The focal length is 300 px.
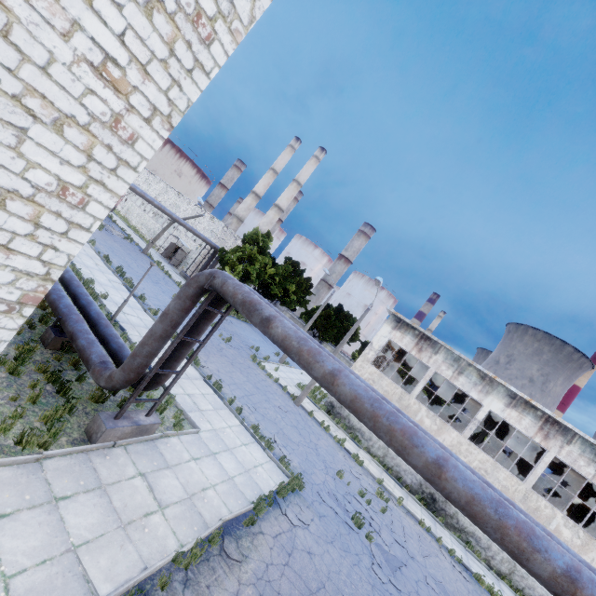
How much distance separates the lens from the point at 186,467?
8.80m

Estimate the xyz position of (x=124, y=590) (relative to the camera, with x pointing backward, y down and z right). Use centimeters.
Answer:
(-517, 508, -301)

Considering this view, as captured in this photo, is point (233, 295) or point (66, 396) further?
point (66, 396)

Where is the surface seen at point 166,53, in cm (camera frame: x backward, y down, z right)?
(-444, -364, -196)

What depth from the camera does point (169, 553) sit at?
20.7 ft

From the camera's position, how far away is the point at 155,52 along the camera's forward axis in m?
4.34

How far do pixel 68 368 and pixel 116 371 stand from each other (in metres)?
2.62

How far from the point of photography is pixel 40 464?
20.2 feet

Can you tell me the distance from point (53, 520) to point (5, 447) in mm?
1842

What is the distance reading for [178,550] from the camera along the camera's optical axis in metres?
6.34

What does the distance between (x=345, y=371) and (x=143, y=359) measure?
5.33 meters

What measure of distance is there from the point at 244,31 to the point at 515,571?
92.5 feet

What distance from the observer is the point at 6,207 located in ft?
13.4

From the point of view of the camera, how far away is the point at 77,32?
3.68 metres

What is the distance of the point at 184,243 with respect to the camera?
36312 mm

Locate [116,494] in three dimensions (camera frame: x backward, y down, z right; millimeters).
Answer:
(-6688, 4399, -4065)

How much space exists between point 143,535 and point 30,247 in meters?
6.10

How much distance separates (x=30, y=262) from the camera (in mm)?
4633

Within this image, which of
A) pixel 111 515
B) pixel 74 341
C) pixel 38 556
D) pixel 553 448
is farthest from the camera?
pixel 553 448

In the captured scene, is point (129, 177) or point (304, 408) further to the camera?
point (304, 408)

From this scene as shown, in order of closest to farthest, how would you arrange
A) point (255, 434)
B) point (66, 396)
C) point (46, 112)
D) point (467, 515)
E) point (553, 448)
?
point (46, 112)
point (467, 515)
point (66, 396)
point (255, 434)
point (553, 448)

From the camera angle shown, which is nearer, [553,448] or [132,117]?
[132,117]

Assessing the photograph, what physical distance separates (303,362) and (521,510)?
14.8 feet
